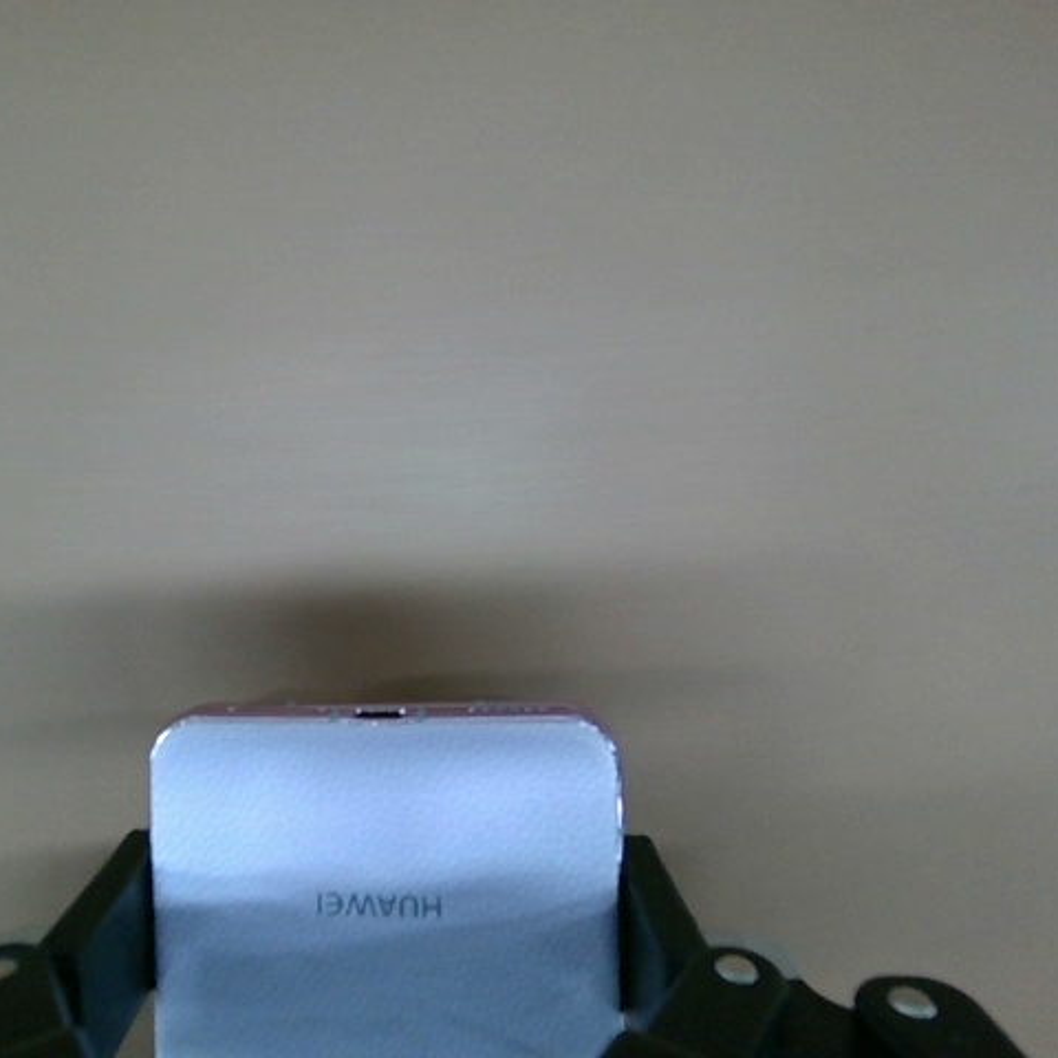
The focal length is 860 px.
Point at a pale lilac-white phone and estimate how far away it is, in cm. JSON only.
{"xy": [384, 880], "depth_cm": 12.5}
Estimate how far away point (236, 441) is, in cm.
17.4
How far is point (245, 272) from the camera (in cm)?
17.4
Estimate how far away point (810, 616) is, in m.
0.181
